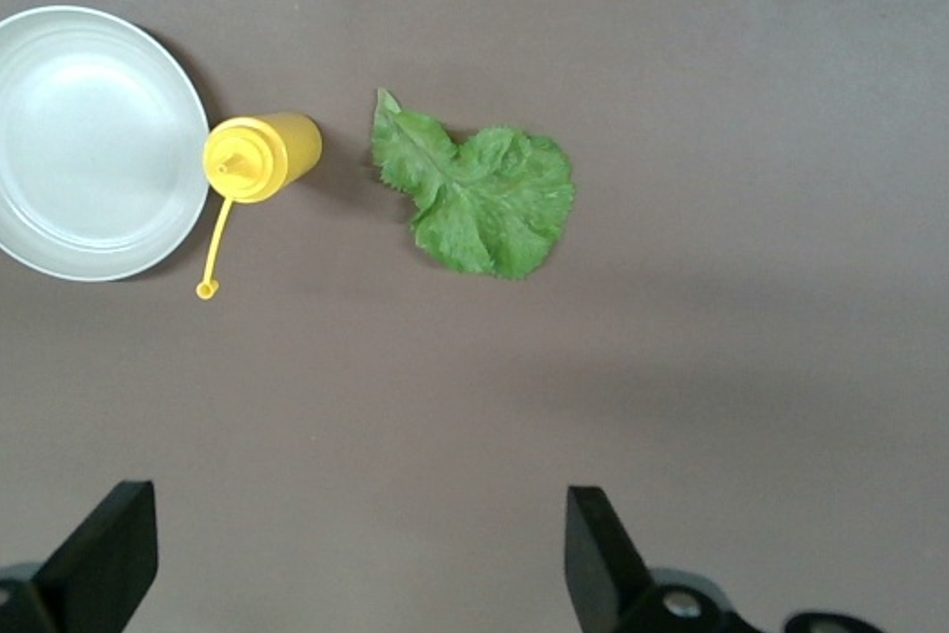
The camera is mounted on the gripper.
Input: For alignment with the yellow squeeze bottle at pixel (253, 154), what lateral step should the arm take? (in centimetres)
Output: left 7
Input: For alignment with the green lettuce leaf at pixel (490, 194), what lateral step should the arm take? (in centimetres)
Output: right 7
Input: In the direction the gripper is pointing, how far off is the green lettuce leaf at pixel (490, 194)? (in centimetres) Just the number.
Output: 36
Input: How far is the yellow squeeze bottle at pixel (253, 154) from me, looking through this camera? (in centimetres) Just the number.
Output: 37
Input: In the wrist cam, what up/down offset separates the end effector's pointing axis from the yellow squeeze bottle at pixel (253, 154)? (in centimetres)
Output: up 8
